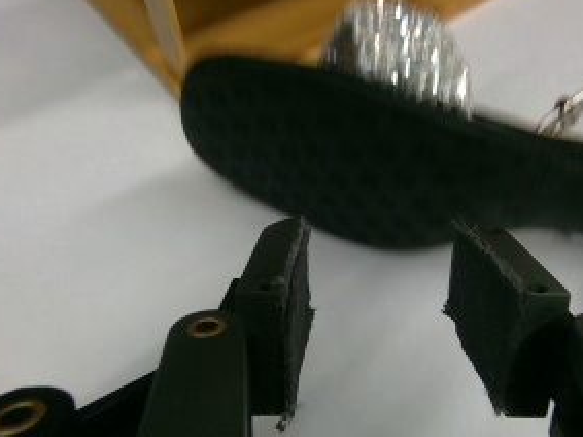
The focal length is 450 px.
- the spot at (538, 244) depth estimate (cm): 20
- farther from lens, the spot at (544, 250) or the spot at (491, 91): spot at (491, 91)
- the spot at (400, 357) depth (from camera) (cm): 17
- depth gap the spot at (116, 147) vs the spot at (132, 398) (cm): 16
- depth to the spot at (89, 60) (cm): 26
